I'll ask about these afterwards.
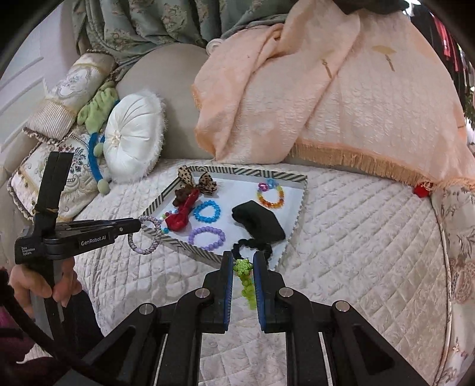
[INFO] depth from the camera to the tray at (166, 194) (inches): 17.7
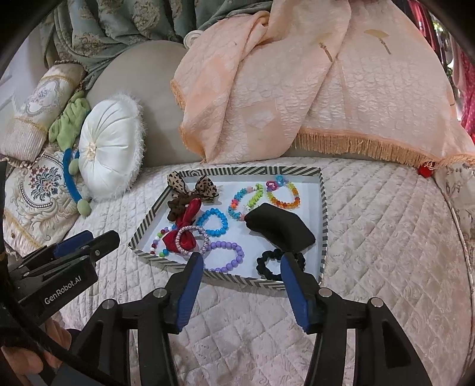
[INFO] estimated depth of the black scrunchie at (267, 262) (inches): 10.0
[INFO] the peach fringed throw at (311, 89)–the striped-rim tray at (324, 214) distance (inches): 9.9
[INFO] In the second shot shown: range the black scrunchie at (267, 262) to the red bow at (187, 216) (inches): 6.5
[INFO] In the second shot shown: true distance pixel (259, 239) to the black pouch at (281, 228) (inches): 2.0
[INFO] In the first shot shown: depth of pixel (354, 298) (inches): 7.9
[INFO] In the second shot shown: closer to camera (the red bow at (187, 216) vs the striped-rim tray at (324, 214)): striped-rim tray
